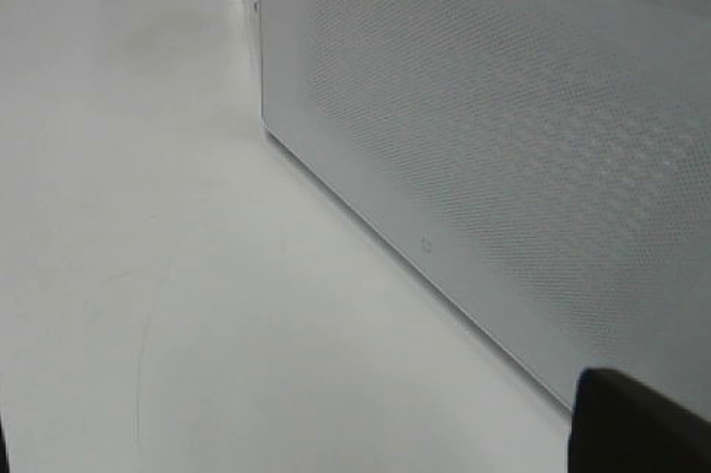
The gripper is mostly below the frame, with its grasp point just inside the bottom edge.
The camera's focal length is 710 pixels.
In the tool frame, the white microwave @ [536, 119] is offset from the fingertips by 11.2 centimeters right, 2.2 centimeters up and 21.7 centimeters forward.
